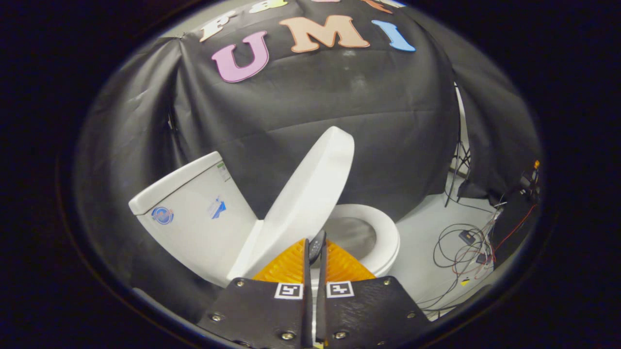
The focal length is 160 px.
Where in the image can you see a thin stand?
(457, 160)

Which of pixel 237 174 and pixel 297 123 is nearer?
pixel 297 123

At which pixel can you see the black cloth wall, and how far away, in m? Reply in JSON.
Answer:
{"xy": [339, 106], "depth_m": 0.602}

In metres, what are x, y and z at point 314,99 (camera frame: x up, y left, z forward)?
(0.399, 0.003, 0.600)

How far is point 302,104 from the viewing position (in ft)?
2.01

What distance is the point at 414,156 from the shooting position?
2.171 ft

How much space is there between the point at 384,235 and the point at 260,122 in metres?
0.71

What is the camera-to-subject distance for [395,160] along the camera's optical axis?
0.68m

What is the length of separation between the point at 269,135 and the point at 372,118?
47.1cm

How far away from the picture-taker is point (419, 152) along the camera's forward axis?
65.1 cm

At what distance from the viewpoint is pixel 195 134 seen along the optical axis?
61.6 centimetres

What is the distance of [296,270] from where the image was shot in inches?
3.44

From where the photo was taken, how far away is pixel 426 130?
1.940ft

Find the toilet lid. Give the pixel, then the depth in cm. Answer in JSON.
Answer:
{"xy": [310, 194], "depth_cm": 13.8}

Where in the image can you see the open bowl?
(354,235)

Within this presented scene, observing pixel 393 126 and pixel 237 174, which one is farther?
pixel 237 174

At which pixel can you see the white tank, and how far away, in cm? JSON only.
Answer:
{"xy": [194, 213], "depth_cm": 29.5}

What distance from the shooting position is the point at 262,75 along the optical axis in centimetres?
55.4

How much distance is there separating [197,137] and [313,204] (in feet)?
2.71

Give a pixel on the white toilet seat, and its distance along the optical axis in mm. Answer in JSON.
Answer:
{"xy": [385, 232], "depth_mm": 359}

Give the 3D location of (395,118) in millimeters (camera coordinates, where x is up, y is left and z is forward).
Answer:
(315, -356, 592)

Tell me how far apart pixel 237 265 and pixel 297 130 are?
0.63 metres

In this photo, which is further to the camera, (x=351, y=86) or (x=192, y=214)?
(x=351, y=86)
